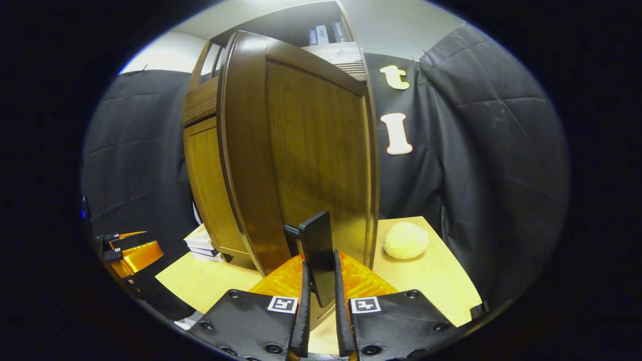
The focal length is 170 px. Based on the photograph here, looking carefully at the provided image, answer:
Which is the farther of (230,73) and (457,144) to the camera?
(457,144)

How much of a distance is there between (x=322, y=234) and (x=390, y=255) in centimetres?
52.8

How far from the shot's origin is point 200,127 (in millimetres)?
363

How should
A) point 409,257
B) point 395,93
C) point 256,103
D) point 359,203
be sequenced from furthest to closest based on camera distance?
point 395,93
point 409,257
point 359,203
point 256,103

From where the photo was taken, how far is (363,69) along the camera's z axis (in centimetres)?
26.5

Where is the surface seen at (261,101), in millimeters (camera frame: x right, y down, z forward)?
(-53, -80, 124)

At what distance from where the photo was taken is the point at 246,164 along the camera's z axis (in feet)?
0.405

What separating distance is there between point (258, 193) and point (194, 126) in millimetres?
451

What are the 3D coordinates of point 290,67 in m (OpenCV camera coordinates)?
(-0.034, -0.139, 0.137)

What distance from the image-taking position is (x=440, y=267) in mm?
377

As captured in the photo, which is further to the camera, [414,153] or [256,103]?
[414,153]

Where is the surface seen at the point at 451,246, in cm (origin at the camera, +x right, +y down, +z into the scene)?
(79.3, 45.4, 69.1)

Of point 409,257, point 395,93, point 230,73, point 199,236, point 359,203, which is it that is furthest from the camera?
point 395,93

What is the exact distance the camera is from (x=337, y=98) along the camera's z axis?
21.0 centimetres

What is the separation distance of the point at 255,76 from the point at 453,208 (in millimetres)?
1057

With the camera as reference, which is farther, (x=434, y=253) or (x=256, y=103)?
(x=434, y=253)

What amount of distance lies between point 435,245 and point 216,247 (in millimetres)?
887

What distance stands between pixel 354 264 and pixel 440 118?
107.5 centimetres

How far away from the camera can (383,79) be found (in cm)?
89.2

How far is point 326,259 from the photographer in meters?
0.122

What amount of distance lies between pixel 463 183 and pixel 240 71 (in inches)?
39.76

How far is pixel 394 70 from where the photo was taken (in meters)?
0.866

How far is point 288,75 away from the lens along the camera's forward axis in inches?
5.43
